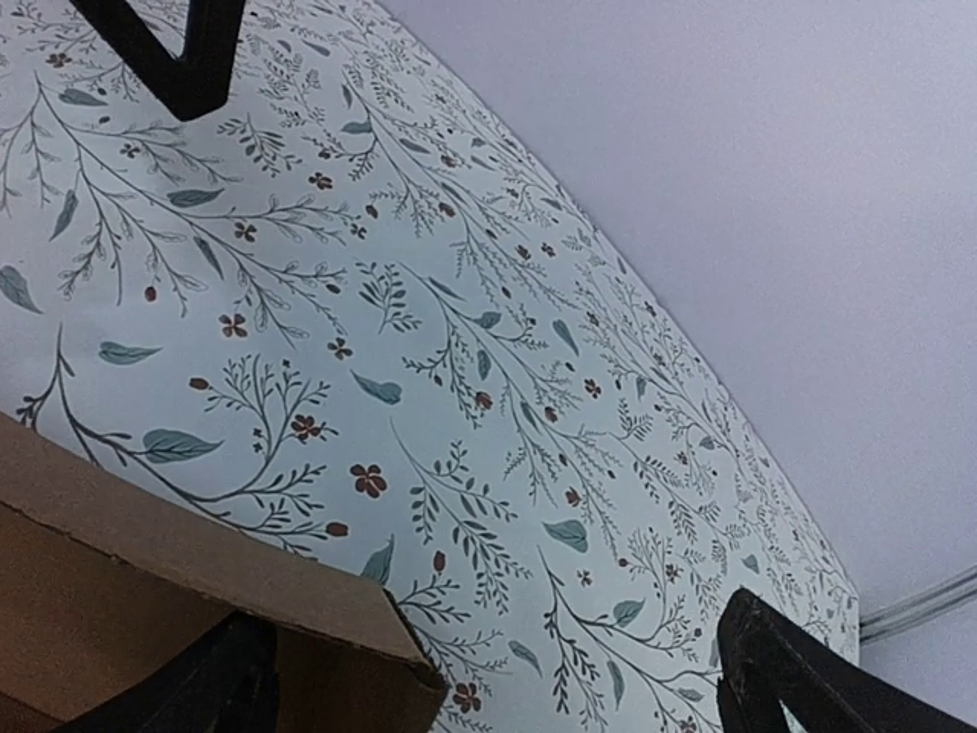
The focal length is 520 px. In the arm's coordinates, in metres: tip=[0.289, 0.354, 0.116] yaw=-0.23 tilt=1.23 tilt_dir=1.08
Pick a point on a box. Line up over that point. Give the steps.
Box: at (103, 596)
Spot straight below the gripper: (318, 670)
Offset right in the image: about -0.078 m
Offset up in the image: about 0.001 m
Image right, in the arm's axes = (cos(yaw), sin(yaw)) = (cos(-0.23), sin(-0.23)) = (0.974, -0.228)
Image up, in the arm's axes = (-sin(yaw), cos(yaw)) = (0.228, 0.974)
Move = offset right * image right + offset up * image up = -0.078 * (0.974, -0.228) + 0.001 * (0.228, 0.974) = (-0.076, 0.019) m
Target = tip + move = (0.289, 0.354) + (-0.076, 0.019) = (0.213, 0.373) m
Distance to move = sqrt((-0.076)^2 + 0.019^2) = 0.078 m
Lined up before the move (within 0.02 m)? 0.078 >= 0.02, so no
